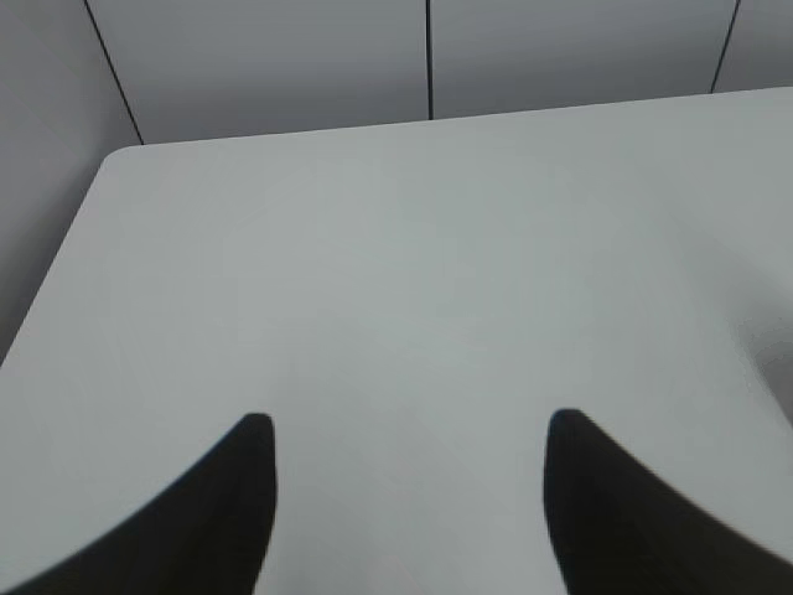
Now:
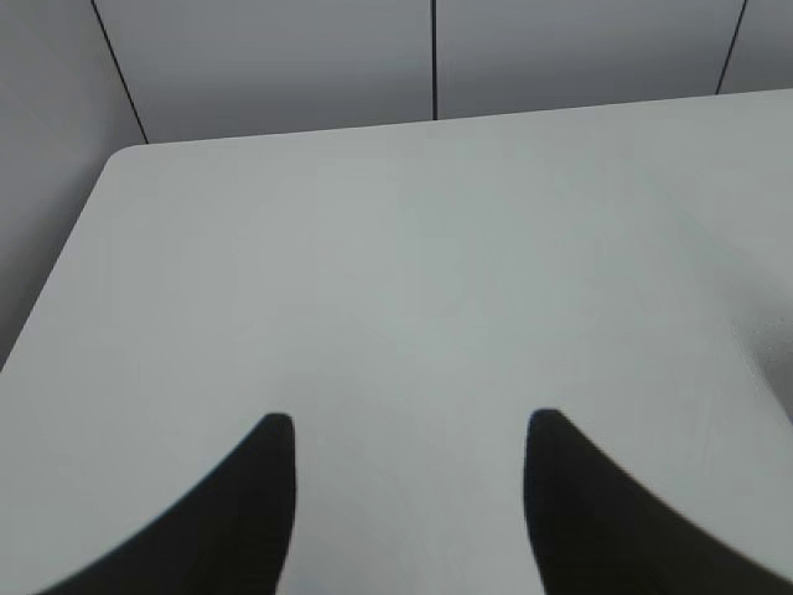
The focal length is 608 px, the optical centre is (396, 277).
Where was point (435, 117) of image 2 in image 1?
[431, 116]
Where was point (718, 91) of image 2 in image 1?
[712, 89]
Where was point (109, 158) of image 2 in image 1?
[105, 158]
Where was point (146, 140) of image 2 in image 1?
[142, 141]
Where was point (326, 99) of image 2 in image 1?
[322, 99]
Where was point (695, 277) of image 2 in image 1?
[692, 276]
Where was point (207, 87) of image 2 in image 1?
[203, 87]
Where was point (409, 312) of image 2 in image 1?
[408, 313]
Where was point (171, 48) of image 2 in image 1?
[166, 48]
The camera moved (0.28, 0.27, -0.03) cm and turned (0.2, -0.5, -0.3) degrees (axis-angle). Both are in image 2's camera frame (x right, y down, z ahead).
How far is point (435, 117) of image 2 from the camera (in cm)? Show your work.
Same point in image 1: (431, 116)
Lens distortion: small
Corrected for the turn = (431, 116) rotated by (-0.2, 0.5, 0.3) degrees = (437, 118)
Shift in x = 437 - 435 = 2 px, too small to triangulate
Estimated depth ≈ 78.4 cm
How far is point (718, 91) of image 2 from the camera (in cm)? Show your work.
Same point in image 1: (712, 89)
Lens distortion: small
Corrected for the turn = (712, 89) rotated by (-0.2, 0.5, 0.3) degrees = (719, 92)
Shift in x = 719 - 718 = 1 px, too small to triangulate
Estimated depth ≈ 78.4 cm
